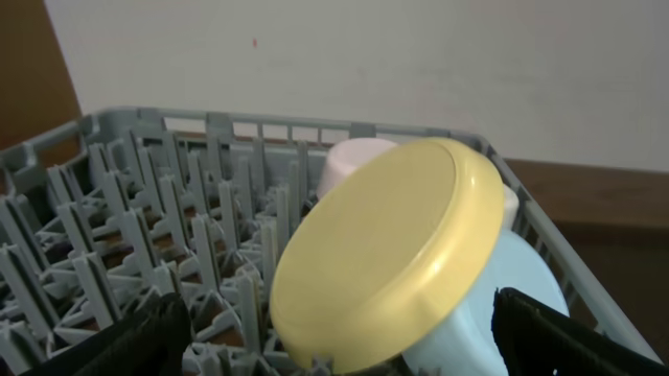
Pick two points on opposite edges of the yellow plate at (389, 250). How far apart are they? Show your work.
Physical size ≈ 16.2 cm
Opposite edges: (289, 352), (484, 157)
Apparent size = √((484 - 289)² + (352 - 157)²) = 276 px
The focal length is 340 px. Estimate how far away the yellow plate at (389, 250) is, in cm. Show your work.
Distance from the camera = focal length · physical size / apparent size = 340 · 16.2 / 276 = 20.0 cm
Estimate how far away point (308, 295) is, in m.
0.21
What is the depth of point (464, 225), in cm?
16.6
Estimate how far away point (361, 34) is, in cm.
53.2
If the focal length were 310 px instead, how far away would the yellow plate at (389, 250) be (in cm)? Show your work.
Distance from the camera = focal length · physical size / apparent size = 310 · 16.2 / 276 = 18.2 cm
